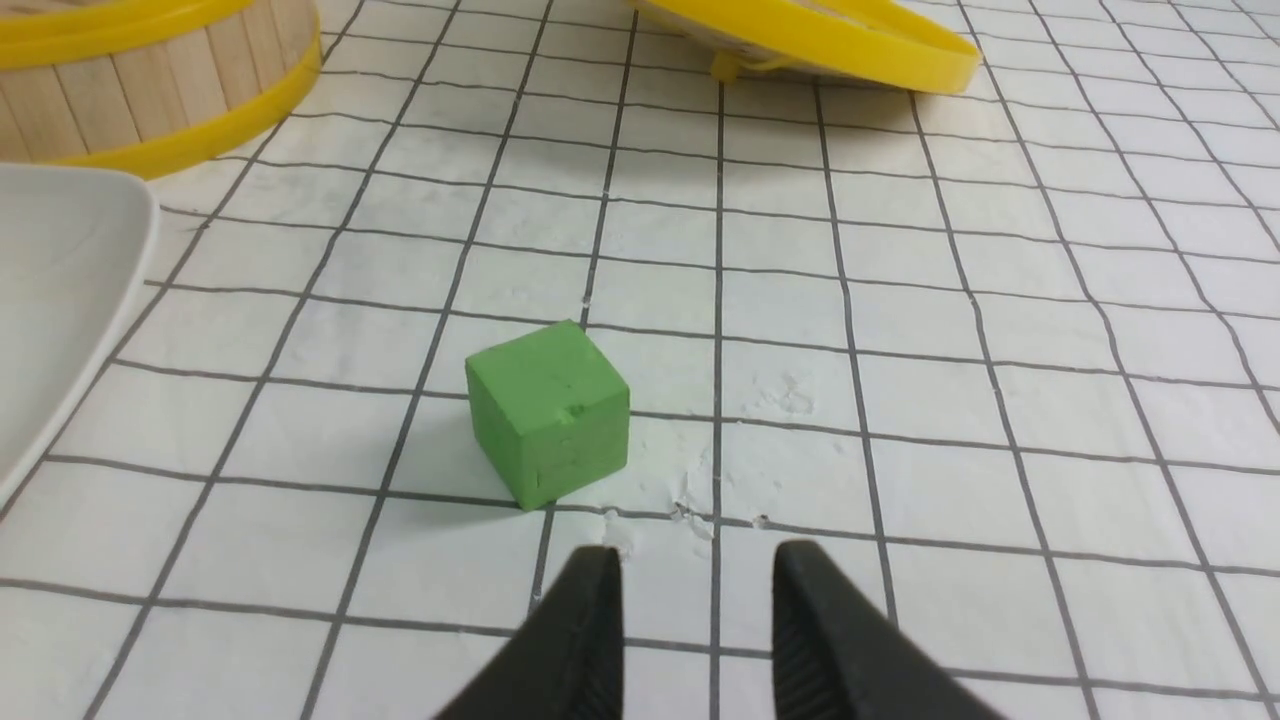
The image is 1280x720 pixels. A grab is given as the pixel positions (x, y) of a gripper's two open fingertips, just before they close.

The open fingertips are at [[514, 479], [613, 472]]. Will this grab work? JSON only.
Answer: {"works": false, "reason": "too_narrow"}

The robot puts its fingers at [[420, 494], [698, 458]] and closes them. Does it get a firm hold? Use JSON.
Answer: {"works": true}

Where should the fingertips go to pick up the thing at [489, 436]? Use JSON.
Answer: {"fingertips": [[426, 499], [668, 400]]}

